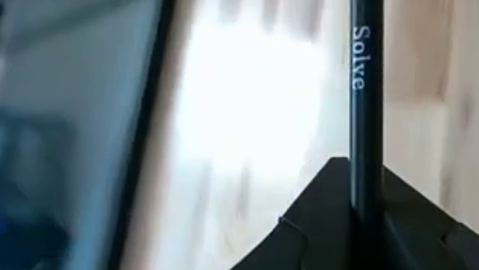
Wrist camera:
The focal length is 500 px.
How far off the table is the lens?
19.6 cm.

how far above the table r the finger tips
11.0 cm.

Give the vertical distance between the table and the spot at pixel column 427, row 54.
0.0 cm.

